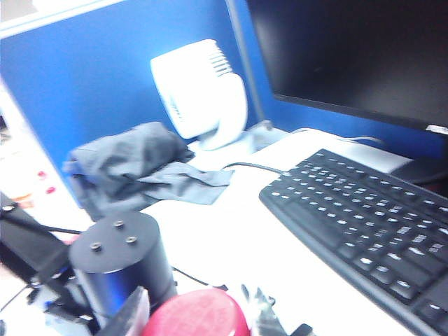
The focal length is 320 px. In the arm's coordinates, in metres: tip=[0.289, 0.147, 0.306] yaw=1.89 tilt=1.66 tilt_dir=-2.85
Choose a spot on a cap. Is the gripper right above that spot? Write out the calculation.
Cap: at (199, 317)
Going straight down, the gripper lands at: (198, 290)
Error right in the image ≈ 0.003 m
Error up in the image ≈ -0.011 m
Image right, in the arm's axes = (cos(yaw), sin(yaw)) = (cos(1.89), sin(1.89)) = (-0.314, 0.949)
Image up, in the arm's axes = (-sin(yaw), cos(yaw)) = (-0.949, -0.314)
Move = error right * image right + error up * image up = 0.003 * (-0.314, 0.949) + (-0.011) * (-0.949, -0.314) = (0.009, 0.006) m
Goal = tip + move = (0.289, 0.147) + (0.009, 0.006) = (0.298, 0.153) m
Distance to move = sqrt(0.009^2 + 0.006^2) = 0.011 m
Lined up (within 0.02 m)? 0.011 < 0.02, so yes
